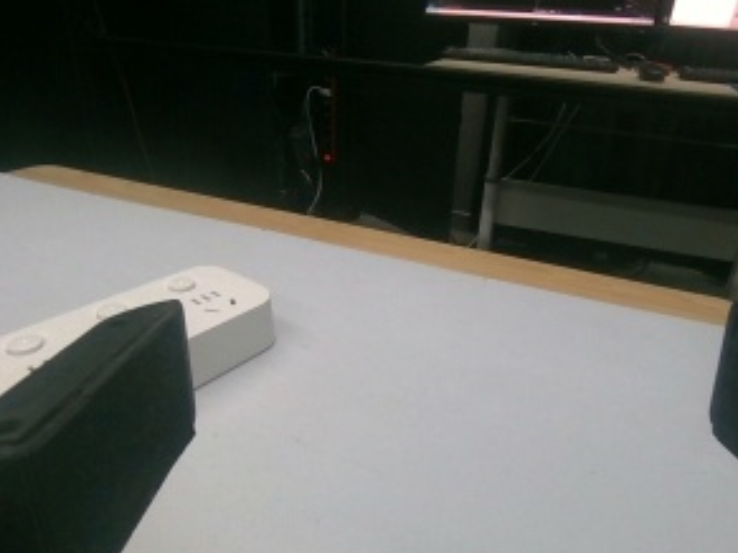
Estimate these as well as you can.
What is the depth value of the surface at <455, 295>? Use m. Roughly 0.400 meters.
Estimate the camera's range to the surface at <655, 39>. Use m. Roughly 1.535 meters.
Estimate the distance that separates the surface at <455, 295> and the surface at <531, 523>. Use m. Roughly 0.202 meters.
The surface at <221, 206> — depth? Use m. Roughly 0.595 meters.
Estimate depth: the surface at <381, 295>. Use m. Roughly 0.395 meters.
